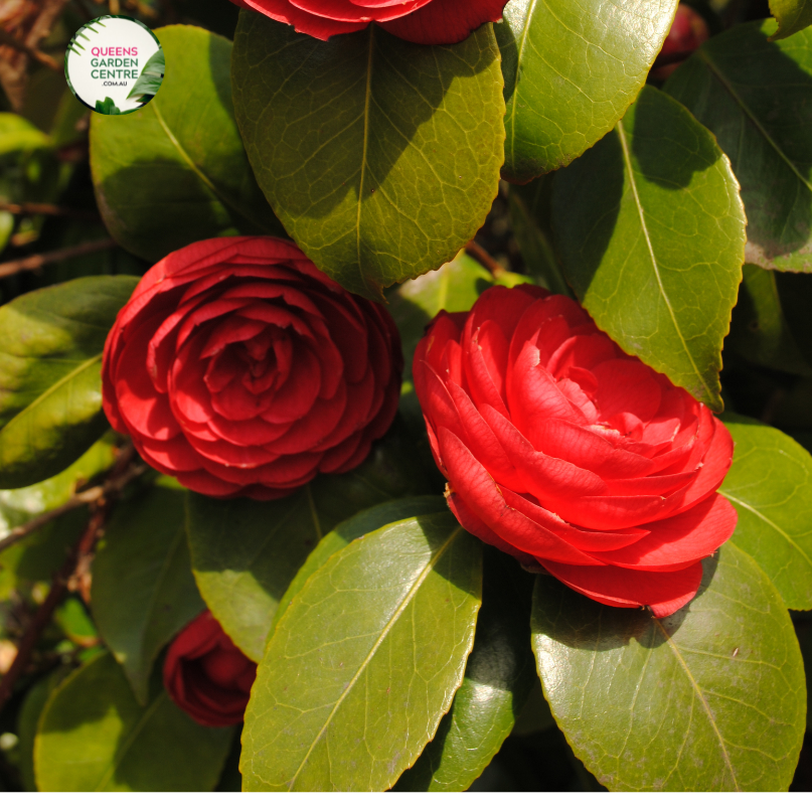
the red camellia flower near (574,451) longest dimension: 0.081 metres
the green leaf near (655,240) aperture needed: 0.044 metres
